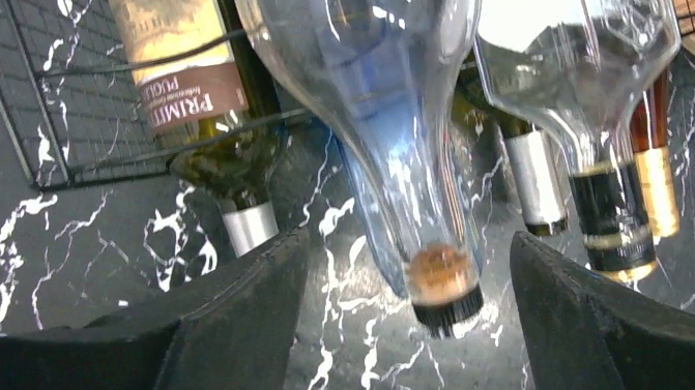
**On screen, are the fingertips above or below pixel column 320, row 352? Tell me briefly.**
In the image, the fingertips are above pixel column 320, row 352.

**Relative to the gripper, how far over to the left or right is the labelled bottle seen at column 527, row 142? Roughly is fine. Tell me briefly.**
Maybe 7 cm right.

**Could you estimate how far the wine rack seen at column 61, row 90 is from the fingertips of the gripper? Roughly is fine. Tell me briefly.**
roughly 29 cm

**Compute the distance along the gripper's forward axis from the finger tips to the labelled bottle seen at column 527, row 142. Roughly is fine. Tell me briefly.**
12 cm forward.

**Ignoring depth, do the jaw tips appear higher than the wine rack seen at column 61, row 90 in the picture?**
No.

